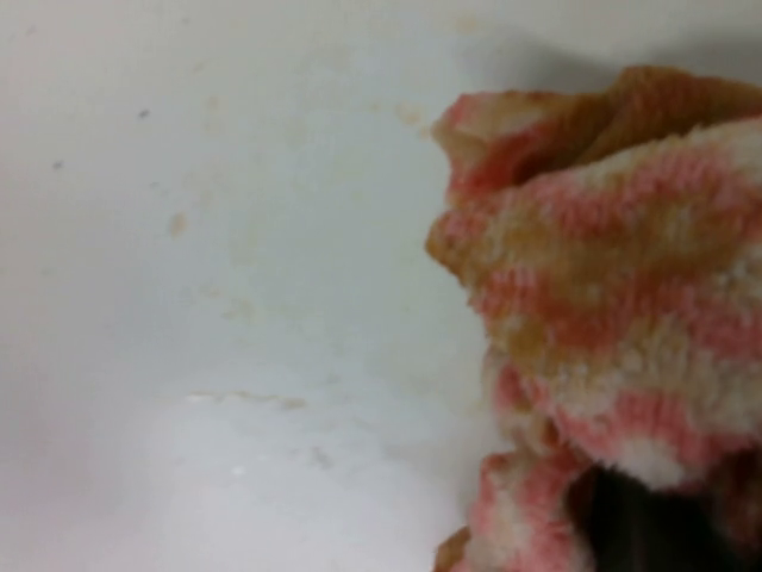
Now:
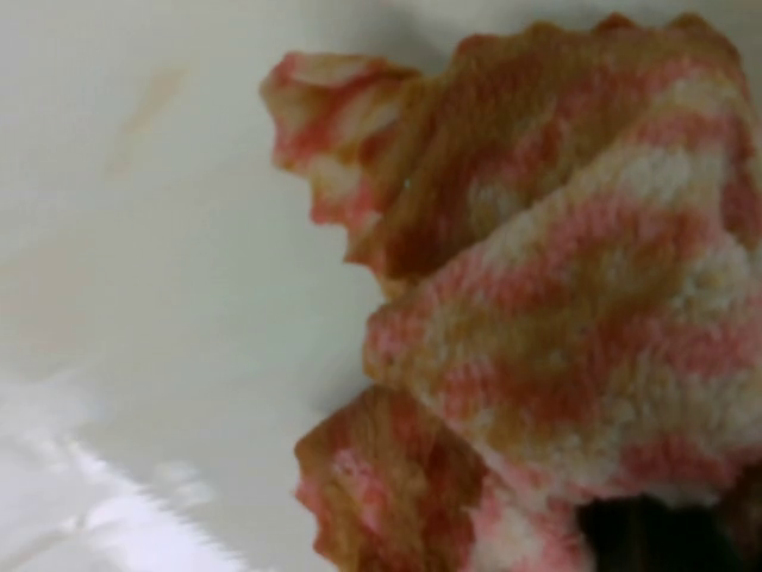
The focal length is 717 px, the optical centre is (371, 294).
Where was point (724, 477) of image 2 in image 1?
on the gripper
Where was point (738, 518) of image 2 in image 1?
on the gripper
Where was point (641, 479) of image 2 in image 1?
on the gripper
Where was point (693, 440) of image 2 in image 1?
moved
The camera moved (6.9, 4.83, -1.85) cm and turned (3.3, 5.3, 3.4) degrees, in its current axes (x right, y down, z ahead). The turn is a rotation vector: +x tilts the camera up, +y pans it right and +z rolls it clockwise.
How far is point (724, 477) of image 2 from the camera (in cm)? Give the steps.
Same point in image 1: it moves with the camera, so can't triangulate
Depth ≈ 9.3 cm
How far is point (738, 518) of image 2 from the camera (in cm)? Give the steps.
Same point in image 1: it moves with the camera, so can't triangulate
Depth ≈ 8.9 cm
